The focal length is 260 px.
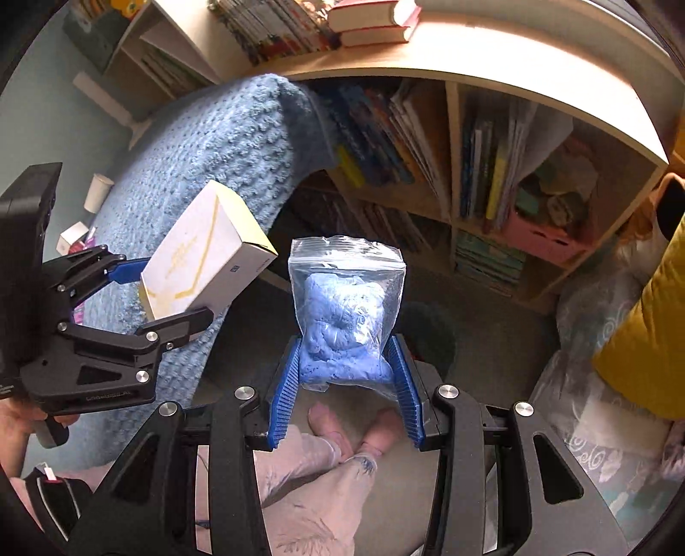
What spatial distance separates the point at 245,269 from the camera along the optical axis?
0.145m

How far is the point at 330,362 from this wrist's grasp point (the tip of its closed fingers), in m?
0.025

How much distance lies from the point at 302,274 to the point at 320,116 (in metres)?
0.319

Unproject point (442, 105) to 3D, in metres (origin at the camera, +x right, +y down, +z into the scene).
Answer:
(0.165, -0.295, 0.356)

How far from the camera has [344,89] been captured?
391mm

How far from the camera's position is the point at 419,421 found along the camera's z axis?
66 millimetres

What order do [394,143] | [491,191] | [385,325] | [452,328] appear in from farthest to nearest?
1. [452,328]
2. [394,143]
3. [491,191]
4. [385,325]

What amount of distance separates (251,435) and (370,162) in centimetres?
58.2

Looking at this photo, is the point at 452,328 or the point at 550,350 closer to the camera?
the point at 452,328

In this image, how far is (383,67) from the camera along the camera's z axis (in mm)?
244

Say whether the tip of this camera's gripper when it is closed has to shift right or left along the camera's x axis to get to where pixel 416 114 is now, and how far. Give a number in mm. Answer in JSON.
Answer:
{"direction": "right", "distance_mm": 100}

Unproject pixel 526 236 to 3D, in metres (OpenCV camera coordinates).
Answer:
(0.337, -0.079, 0.404)

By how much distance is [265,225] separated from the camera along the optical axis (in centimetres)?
39.7

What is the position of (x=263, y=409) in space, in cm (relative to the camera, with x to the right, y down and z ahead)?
(-2.5, 4.0, 7.0)

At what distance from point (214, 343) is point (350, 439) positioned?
737mm

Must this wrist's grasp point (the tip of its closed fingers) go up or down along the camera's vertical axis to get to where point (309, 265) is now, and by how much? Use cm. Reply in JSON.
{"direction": "up", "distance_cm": 4.3}

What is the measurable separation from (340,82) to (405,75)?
0.208 metres

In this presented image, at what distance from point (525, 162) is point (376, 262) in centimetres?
34.9

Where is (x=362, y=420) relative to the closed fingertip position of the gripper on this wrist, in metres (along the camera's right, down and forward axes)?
(0.056, 0.450, 0.681)

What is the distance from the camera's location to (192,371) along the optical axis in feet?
1.172

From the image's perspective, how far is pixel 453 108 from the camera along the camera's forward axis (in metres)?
0.258

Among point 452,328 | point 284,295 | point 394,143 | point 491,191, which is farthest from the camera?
point 284,295

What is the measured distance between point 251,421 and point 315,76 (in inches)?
16.03

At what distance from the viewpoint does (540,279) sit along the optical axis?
0.616m

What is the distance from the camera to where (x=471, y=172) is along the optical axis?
0.384 m

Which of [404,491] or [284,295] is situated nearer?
[404,491]

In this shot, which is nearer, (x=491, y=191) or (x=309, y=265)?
(x=309, y=265)
